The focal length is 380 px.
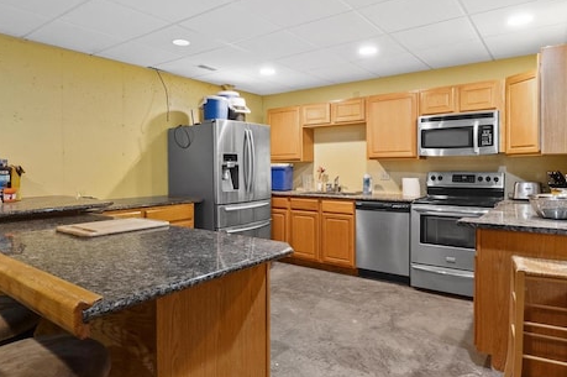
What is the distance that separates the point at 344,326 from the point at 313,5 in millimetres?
2377

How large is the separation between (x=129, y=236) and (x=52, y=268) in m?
0.53

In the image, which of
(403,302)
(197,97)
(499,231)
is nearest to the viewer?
(499,231)

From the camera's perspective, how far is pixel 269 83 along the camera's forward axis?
4983 millimetres

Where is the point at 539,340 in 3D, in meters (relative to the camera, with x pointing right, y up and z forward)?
(1.40, -0.83, 2.17)

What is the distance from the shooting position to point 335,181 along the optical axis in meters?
5.16

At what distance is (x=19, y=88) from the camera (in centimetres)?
316

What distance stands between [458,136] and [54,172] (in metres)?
3.95

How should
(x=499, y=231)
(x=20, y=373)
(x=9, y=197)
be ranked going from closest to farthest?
1. (x=20, y=373)
2. (x=499, y=231)
3. (x=9, y=197)

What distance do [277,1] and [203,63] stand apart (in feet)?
5.40

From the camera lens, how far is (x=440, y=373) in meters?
2.32

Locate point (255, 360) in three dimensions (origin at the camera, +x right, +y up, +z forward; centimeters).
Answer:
(-11, -67, 151)

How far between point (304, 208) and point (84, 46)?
288cm

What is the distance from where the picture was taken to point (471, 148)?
154 inches

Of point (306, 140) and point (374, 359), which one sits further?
point (306, 140)

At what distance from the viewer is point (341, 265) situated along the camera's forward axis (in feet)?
14.4

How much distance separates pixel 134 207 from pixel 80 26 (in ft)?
5.03

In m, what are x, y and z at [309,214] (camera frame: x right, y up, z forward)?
(0.31, -0.31, 4.65)

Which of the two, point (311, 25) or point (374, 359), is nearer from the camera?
point (374, 359)

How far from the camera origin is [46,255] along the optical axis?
4.20 feet

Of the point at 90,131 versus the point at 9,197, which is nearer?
the point at 9,197

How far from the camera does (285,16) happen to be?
2817mm

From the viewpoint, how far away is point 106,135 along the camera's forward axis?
3.84 meters
